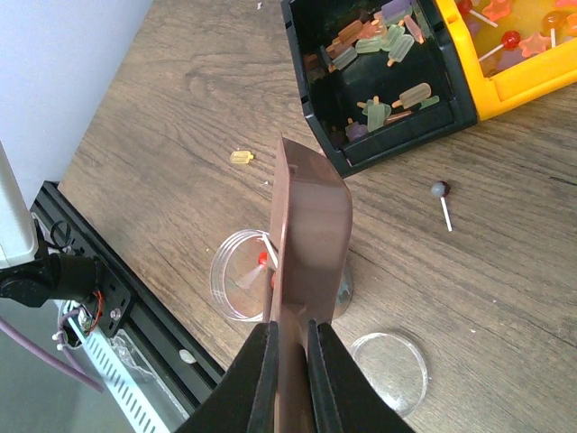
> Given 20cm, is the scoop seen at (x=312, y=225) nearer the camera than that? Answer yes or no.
Yes
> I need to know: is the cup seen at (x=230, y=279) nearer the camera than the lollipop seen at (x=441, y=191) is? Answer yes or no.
Yes
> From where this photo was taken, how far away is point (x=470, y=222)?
About 28.2cm from the camera.
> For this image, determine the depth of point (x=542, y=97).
Roughly 27.6cm.
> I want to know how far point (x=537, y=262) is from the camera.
The depth is 25.2cm.
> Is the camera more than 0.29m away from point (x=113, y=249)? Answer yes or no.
Yes
